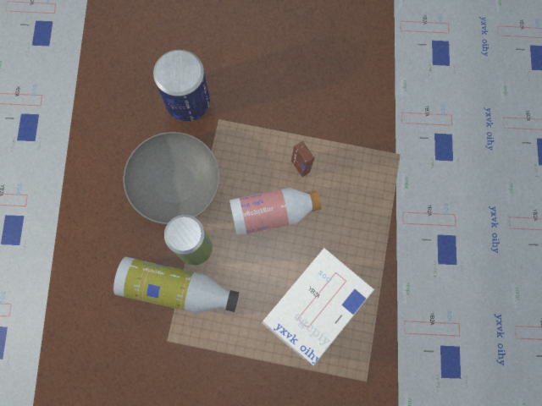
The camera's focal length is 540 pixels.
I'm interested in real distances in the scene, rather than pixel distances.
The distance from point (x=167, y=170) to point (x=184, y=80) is 154mm.
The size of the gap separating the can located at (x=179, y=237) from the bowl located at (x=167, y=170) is 10mm.
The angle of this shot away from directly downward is 13°.
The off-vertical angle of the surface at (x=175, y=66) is 90°.
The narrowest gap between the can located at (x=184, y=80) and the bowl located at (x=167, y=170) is 33mm.
